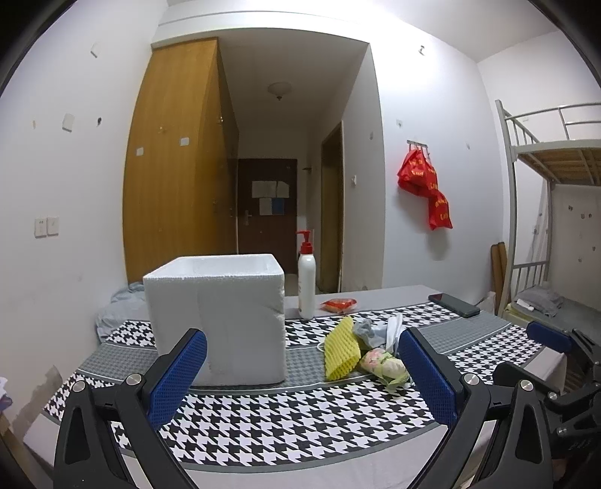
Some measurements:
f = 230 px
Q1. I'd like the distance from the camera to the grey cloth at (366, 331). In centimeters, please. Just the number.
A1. 31.9

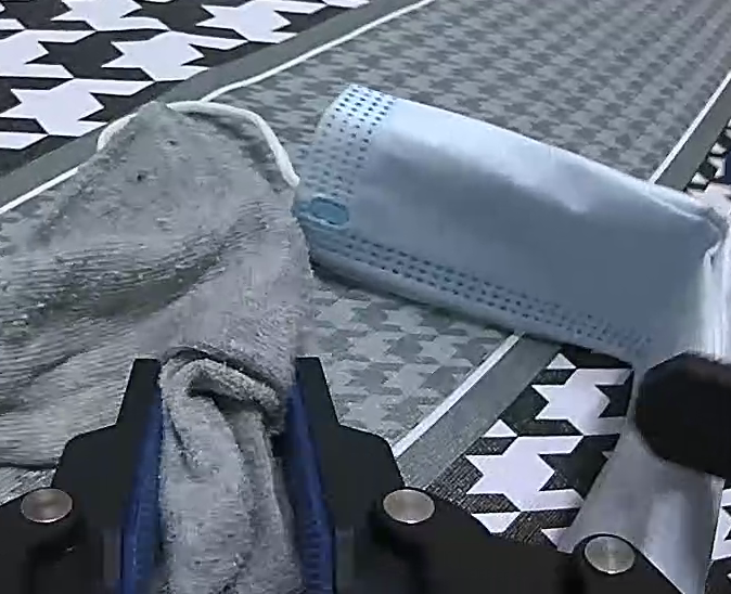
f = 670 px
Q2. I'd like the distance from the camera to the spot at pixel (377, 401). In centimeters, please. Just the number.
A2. 14.0

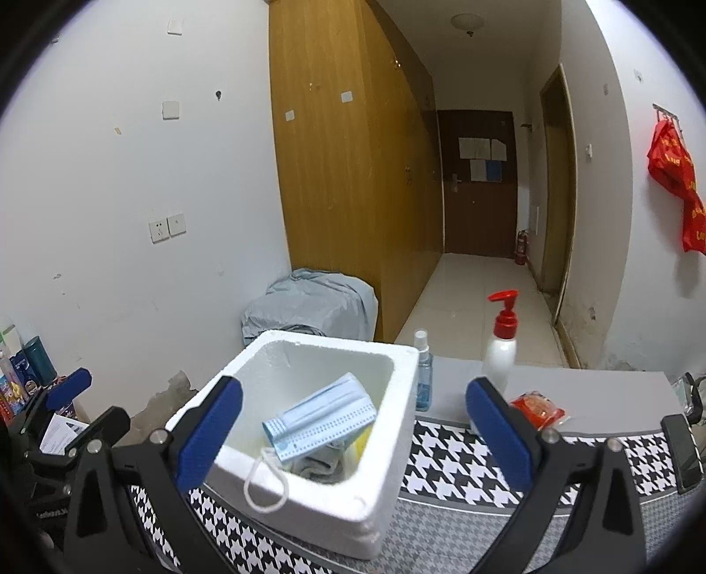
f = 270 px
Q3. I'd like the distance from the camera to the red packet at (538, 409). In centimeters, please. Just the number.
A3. 29.8

